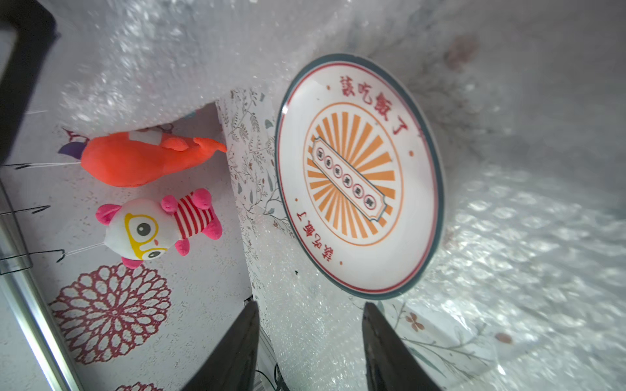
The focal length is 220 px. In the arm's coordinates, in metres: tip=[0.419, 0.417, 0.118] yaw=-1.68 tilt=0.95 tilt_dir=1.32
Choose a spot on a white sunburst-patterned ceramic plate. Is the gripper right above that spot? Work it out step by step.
White sunburst-patterned ceramic plate: at (359, 168)
Going straight down, the gripper lands at: (416, 249)
Error right in the picture ≈ -0.056 m
Error up in the picture ≈ 0.037 m
Picture right, in the arm's axes = (cos(yaw), sin(yaw)) = (cos(-1.68), sin(-1.68)) = (-0.109, -0.994)
Picture up, in the arm's axes = (-sin(yaw), cos(yaw)) = (0.994, -0.109)
Move = error right * picture right + error up * picture up = -0.056 * (-0.109, -0.994) + 0.037 * (0.994, -0.109) = (0.043, 0.052) m
Target = tip + move = (0.419, 0.417) + (0.043, 0.052) = (0.462, 0.469) m
Length of the move = sqrt(0.043^2 + 0.052^2) = 0.067 m
Lined up (within 0.02 m)? 0.067 >= 0.02, so no
